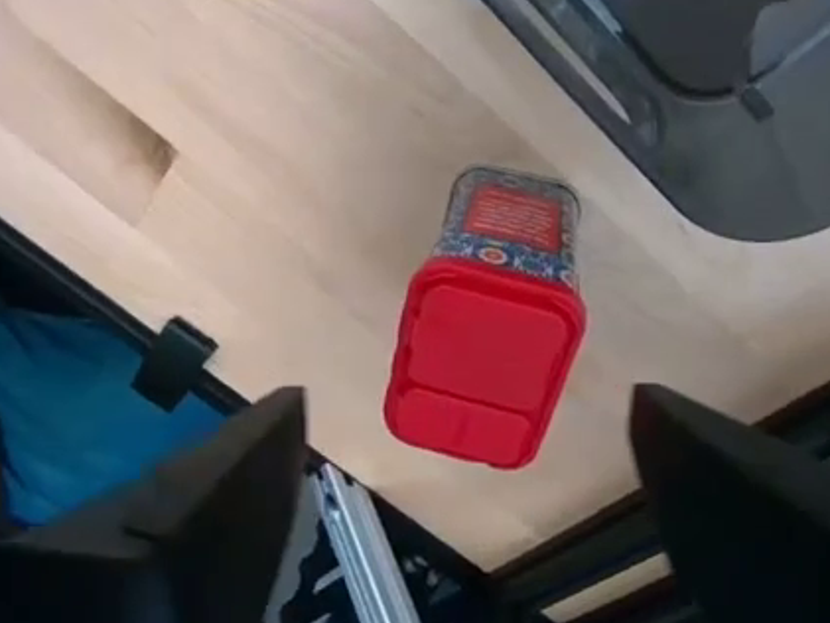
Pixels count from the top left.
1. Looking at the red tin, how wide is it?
47 millimeters.
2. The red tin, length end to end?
99 millimeters.
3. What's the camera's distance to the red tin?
171 millimeters.
